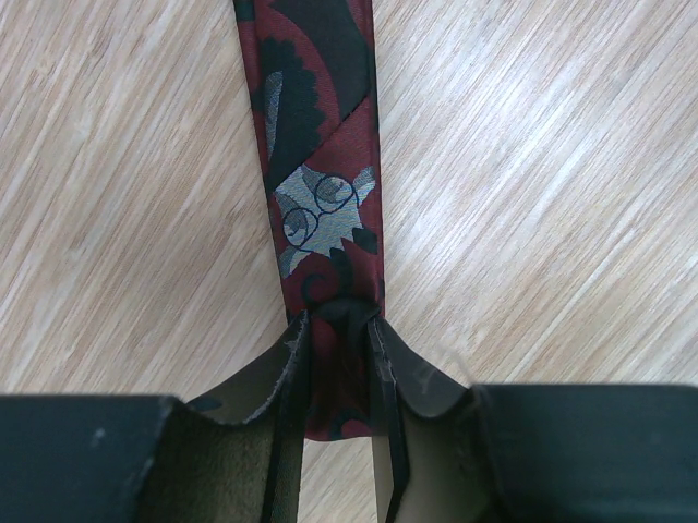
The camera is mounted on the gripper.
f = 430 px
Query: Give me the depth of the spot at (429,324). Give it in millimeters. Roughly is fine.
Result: 157mm
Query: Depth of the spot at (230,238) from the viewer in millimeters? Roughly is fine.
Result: 146mm
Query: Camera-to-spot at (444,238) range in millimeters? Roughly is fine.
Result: 149mm
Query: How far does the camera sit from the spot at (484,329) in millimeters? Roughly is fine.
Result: 158mm
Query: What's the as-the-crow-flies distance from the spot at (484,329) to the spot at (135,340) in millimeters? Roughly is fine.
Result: 127mm
